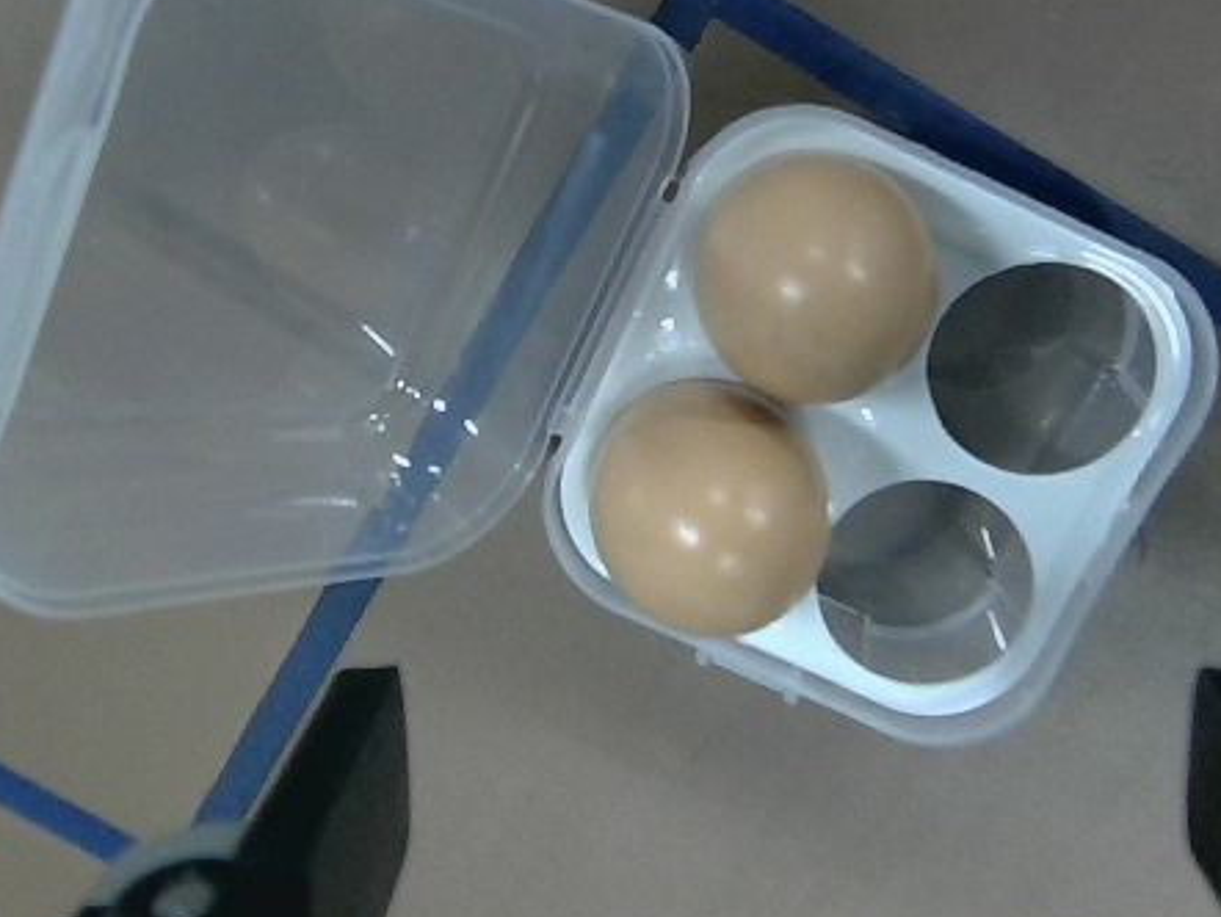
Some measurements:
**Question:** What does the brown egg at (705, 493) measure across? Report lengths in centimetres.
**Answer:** 4.0

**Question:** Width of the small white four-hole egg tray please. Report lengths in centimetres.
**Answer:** 10.3

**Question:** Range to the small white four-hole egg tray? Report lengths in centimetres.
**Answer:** 23.8

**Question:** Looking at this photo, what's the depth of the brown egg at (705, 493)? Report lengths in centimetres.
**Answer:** 21.5

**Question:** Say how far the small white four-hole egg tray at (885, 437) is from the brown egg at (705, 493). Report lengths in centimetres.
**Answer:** 4.2

